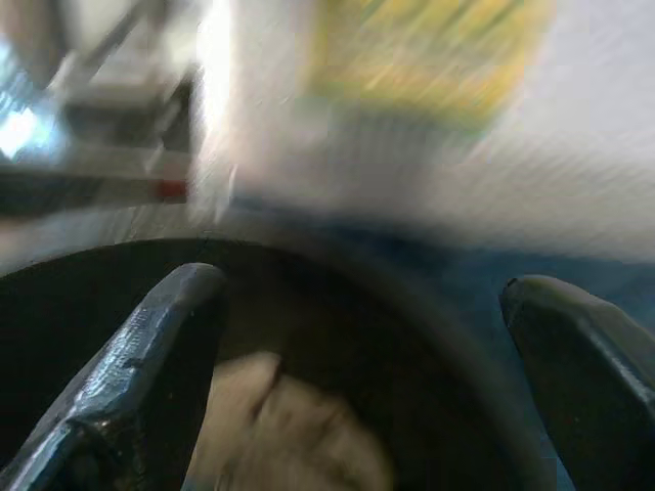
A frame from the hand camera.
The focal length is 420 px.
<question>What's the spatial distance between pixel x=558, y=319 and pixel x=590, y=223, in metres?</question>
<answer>Approx. 0.182 m.</answer>
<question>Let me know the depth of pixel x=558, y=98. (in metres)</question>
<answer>Approx. 0.170 m.</answer>
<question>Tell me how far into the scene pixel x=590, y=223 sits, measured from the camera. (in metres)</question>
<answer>Approx. 0.228 m.</answer>
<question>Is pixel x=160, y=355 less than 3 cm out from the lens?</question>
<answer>No.</answer>
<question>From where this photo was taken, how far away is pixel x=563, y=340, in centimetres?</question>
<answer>Approx. 7.7 cm.</answer>
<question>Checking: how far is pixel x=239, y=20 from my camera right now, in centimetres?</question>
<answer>Approx. 17.0 cm.</answer>
